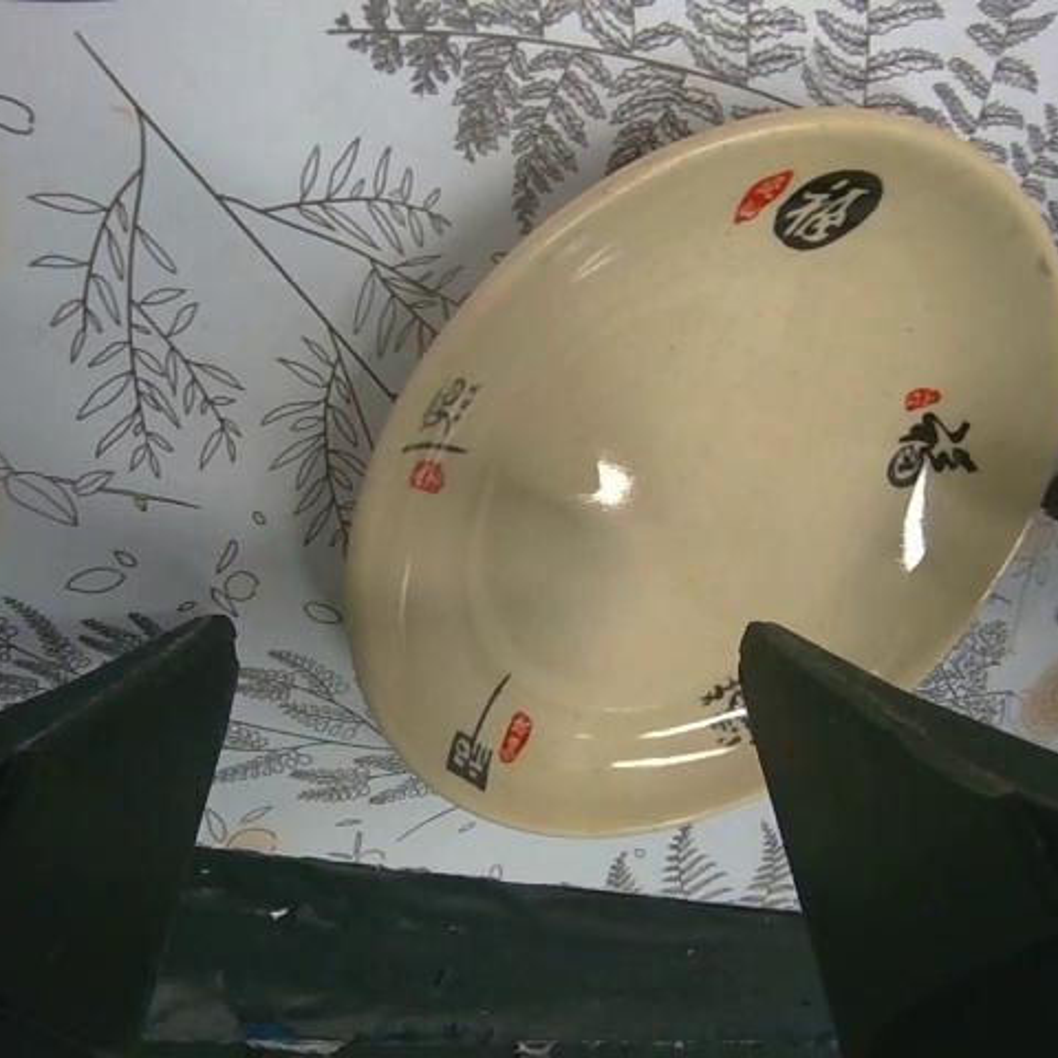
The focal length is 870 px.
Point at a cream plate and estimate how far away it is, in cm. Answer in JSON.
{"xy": [759, 386], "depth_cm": 16.6}
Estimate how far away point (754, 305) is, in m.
0.155
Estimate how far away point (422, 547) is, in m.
0.153
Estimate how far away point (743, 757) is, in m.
0.209
